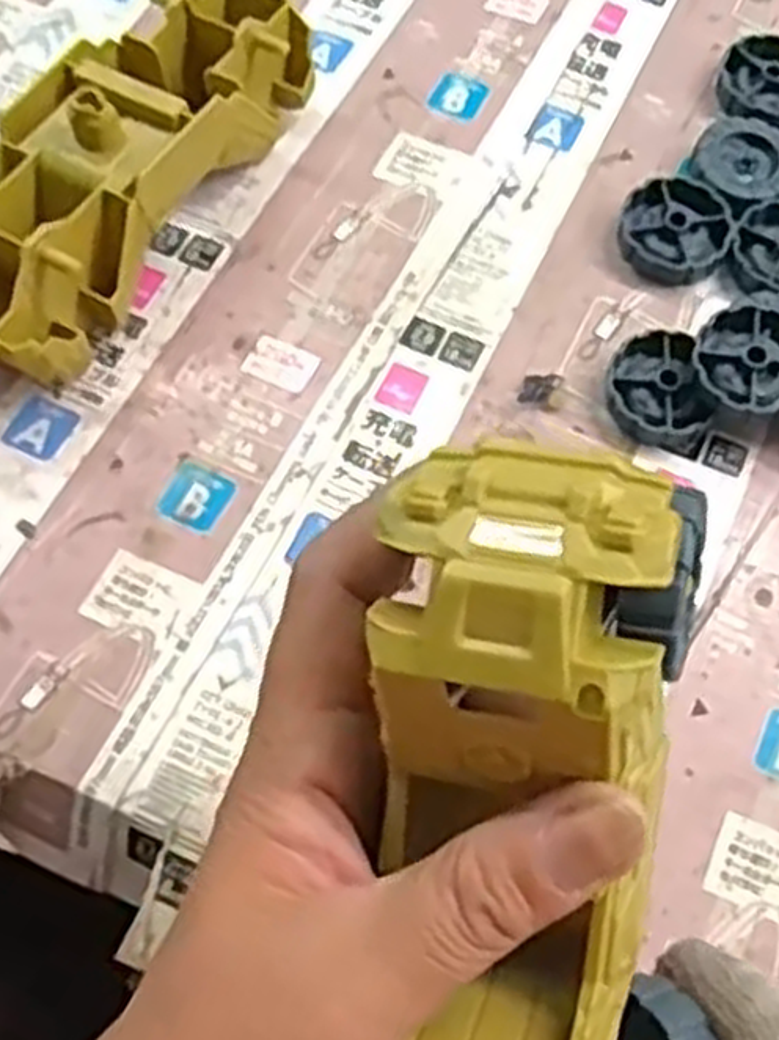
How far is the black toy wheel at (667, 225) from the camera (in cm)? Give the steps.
Edges: (616, 231), (732, 231)
Real size ~ 4.1 cm
Size in the image = 732 - 616 = 116 px
Focal length ~ 1160 px
Distance from the camera = focal length * real size / size in the image = 1160 * 4.1 / 116 = 41.0 cm
